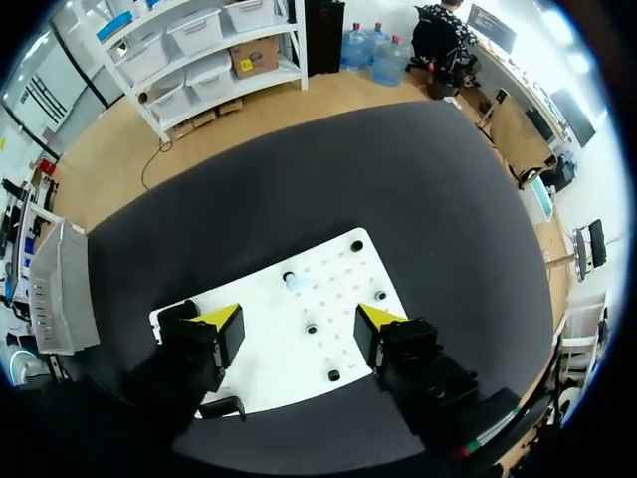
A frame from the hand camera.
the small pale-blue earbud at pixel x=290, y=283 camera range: 20 cm
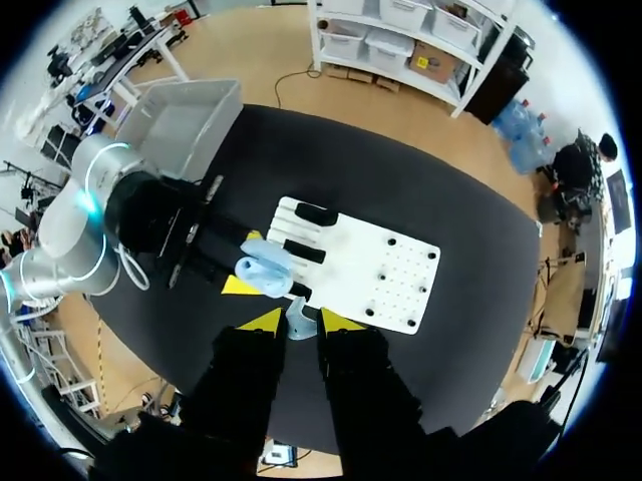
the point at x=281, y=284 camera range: 17 cm
